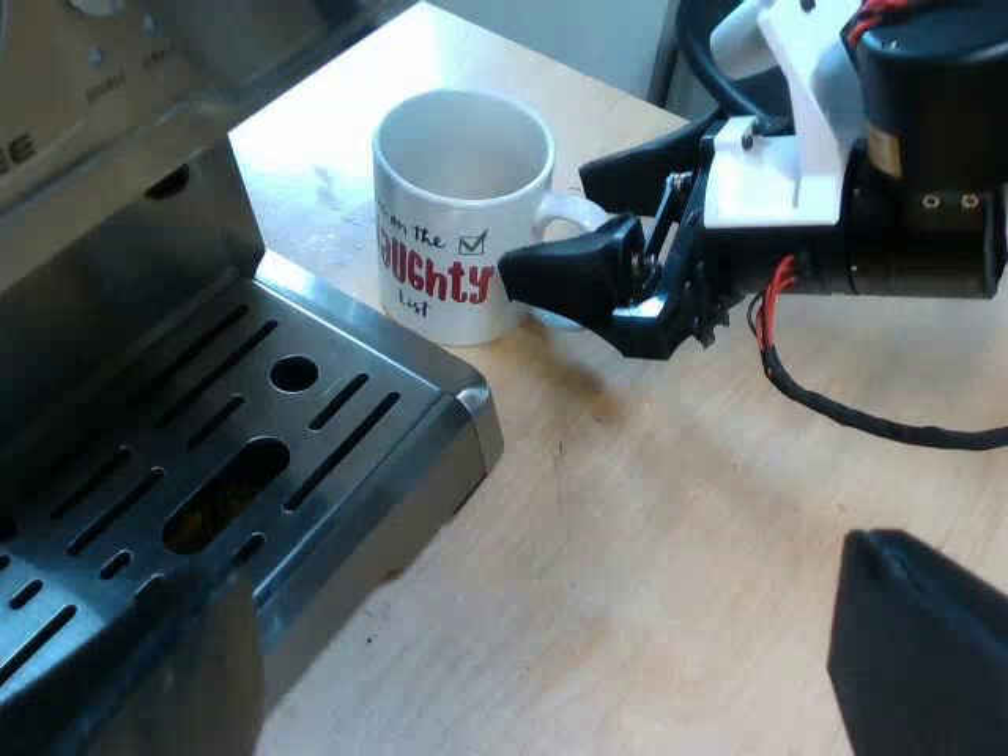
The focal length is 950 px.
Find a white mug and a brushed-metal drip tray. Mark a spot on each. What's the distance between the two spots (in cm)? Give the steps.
White mug: pixel (463, 156), depth ≈ 46.4 cm
Brushed-metal drip tray: pixel (260, 441), depth ≈ 36.1 cm
Gap in the image plane ≈ 15.2 cm
Depth gap = 46.4 - 36.1 = 10.3 cm
Distance = √(gap in the image plane² + depth gap²) = √(15.2² + 10.3²) = 18.4 cm
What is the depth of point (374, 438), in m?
0.365
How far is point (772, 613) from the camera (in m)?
0.400
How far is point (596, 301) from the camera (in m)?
0.384
